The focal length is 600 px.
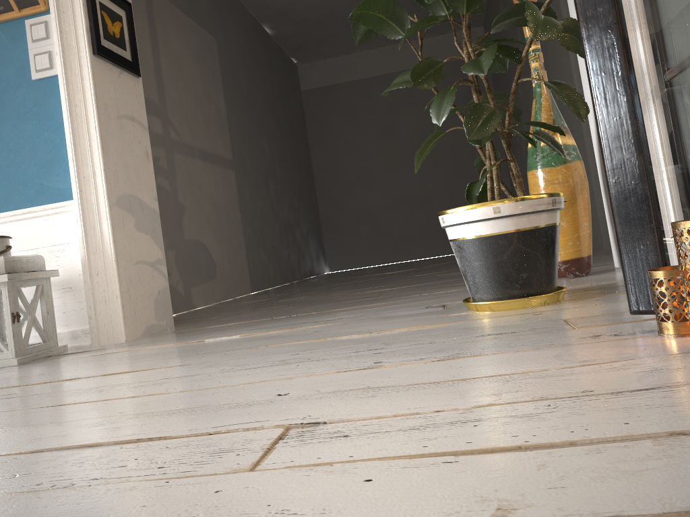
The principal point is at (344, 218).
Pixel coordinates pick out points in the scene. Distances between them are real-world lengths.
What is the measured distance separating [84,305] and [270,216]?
3683mm

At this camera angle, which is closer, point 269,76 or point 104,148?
point 104,148

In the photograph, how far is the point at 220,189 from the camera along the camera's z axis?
482cm

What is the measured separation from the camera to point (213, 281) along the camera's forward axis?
4.39 metres

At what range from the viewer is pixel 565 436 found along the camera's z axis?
596 mm

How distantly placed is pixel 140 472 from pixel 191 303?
3.40 meters

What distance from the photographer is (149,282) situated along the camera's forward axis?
2.61m

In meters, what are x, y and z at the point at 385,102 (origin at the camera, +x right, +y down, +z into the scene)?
(0.56, -1.61, 8.30)

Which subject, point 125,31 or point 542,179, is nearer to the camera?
point 542,179

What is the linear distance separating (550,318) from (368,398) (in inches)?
26.5

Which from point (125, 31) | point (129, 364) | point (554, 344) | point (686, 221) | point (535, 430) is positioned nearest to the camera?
point (535, 430)

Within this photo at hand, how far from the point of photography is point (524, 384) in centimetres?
82

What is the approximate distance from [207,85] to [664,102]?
426 centimetres

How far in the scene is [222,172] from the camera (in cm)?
491

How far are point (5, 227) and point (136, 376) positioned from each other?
1445mm

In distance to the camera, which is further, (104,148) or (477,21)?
(477,21)

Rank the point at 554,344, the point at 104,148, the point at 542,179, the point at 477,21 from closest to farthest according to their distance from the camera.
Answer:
the point at 554,344, the point at 542,179, the point at 104,148, the point at 477,21

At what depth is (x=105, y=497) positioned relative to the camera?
0.61 metres

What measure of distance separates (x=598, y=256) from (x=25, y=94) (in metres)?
2.90

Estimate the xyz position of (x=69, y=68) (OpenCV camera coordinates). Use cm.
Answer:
(-112, -61, 242)

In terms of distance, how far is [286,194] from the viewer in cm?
683

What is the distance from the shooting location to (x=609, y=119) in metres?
1.18

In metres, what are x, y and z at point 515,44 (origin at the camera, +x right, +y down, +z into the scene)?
(1.60, -1.63, 5.60)
